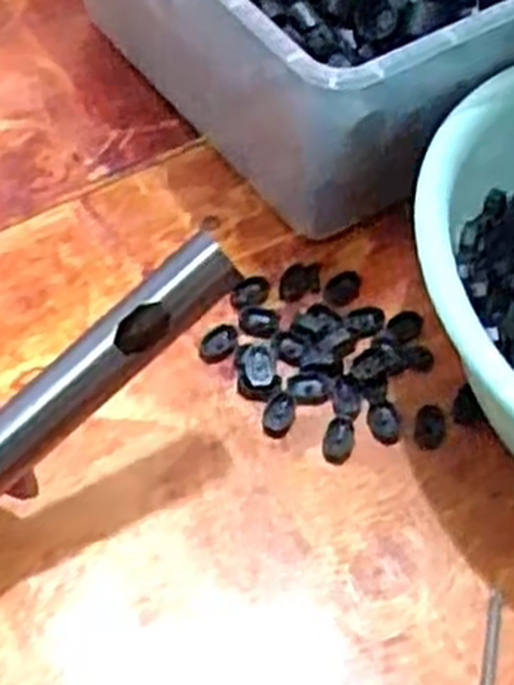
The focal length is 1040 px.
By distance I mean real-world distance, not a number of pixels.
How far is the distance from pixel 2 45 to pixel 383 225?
273 mm

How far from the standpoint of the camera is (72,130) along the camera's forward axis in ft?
2.040

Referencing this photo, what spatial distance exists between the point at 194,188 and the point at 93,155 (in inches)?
2.54

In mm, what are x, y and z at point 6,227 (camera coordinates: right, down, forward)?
(-135, -63, 569)

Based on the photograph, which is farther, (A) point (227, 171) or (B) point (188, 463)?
(A) point (227, 171)

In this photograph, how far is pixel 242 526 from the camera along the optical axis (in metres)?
0.479

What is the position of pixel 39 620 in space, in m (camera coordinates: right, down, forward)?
(-0.091, 0.116, 0.448)

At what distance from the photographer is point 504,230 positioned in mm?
540

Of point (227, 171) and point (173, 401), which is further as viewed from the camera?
point (227, 171)

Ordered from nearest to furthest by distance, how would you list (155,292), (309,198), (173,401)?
1. (155,292)
2. (173,401)
3. (309,198)

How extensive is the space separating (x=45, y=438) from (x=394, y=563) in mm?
166

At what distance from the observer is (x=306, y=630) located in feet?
1.479

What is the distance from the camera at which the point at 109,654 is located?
44.2 cm

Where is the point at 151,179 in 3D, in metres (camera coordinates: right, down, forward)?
(-0.061, -0.094, 0.598)

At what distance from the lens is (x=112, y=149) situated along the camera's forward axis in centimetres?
61.4

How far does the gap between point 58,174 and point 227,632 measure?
28.2 centimetres

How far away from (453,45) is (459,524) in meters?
0.221

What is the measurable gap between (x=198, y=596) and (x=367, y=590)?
0.074m

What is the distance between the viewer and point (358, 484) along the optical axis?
491 mm

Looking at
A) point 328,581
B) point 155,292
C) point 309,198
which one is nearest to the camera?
point 155,292

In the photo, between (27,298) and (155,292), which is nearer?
(155,292)

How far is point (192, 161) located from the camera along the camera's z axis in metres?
0.605

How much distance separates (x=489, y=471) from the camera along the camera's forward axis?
0.499 metres
